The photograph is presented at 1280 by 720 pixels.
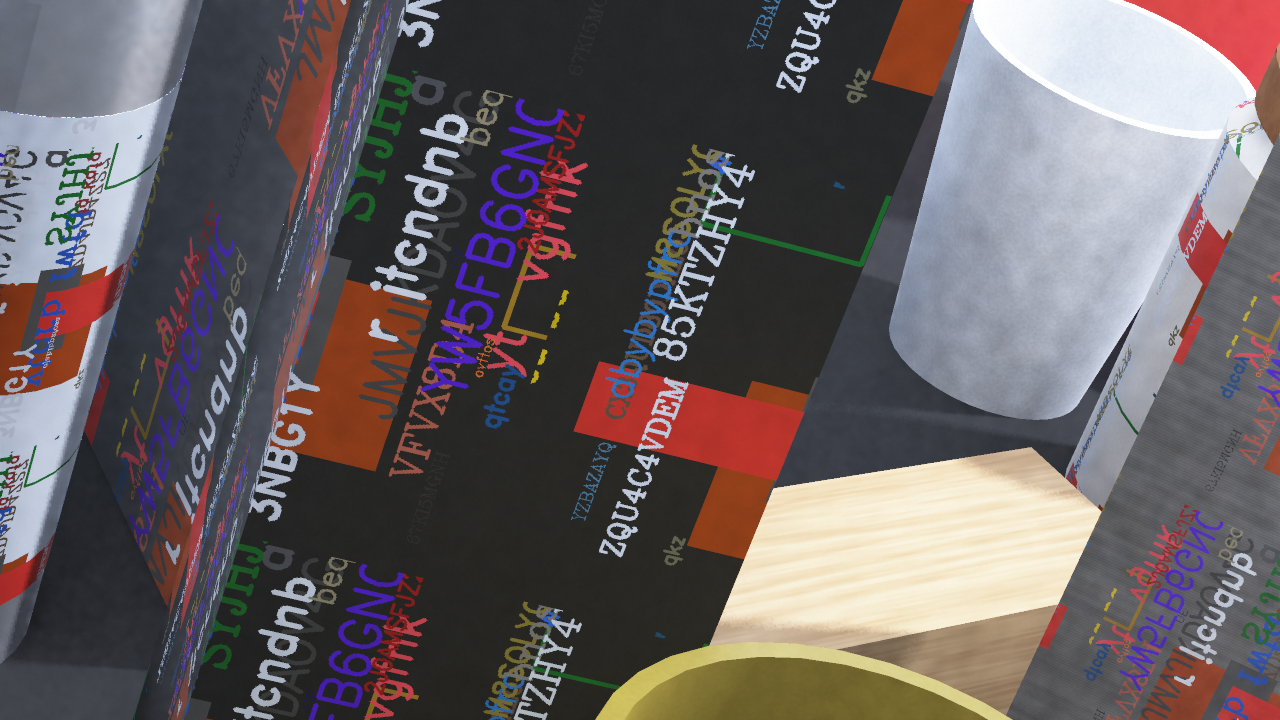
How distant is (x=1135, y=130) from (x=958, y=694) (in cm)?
28.5

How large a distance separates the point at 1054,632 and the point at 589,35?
192mm

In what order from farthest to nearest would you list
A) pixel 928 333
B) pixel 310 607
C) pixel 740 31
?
pixel 928 333 → pixel 310 607 → pixel 740 31

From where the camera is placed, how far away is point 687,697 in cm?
42.5

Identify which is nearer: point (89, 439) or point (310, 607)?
point (310, 607)

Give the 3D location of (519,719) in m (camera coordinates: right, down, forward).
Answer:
(-0.017, 0.050, 0.464)

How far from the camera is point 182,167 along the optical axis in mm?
588

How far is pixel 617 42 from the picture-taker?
410 millimetres

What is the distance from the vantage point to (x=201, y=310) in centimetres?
57.9

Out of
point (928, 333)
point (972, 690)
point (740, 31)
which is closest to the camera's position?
point (740, 31)

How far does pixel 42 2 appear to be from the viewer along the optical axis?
483 millimetres

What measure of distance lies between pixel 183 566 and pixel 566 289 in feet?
0.389

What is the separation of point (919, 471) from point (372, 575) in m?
0.215

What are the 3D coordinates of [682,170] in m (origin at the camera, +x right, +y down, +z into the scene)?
(0.005, -0.024, 0.420)

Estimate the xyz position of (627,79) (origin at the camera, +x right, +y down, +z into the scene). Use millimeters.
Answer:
(-2, -35, 413)

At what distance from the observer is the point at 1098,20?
2.475 ft

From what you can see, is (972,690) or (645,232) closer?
(645,232)

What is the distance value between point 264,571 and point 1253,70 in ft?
1.370

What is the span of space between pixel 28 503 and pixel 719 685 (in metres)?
0.158

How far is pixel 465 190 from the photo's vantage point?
0.420m

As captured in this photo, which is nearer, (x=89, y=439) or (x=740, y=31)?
(x=740, y=31)

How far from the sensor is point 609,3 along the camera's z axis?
1.336 ft

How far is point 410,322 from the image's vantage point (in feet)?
1.409
